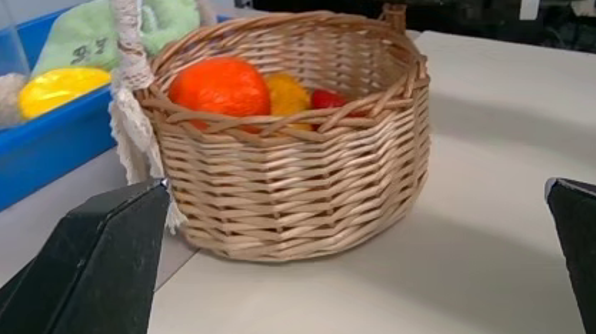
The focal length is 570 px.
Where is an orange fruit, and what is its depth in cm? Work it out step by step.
Pixel: (226, 86)
Edges: (170, 87), (266, 87)
Span in the image = 266 - 170 = 96 px
Physical span ≈ 6.4 cm
Depth = focal length * physical span / span in the image = 570 * 6.4 / 96 = 38.0 cm
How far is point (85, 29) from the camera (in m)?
0.60
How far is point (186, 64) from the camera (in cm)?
43.7
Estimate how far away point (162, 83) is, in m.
0.40
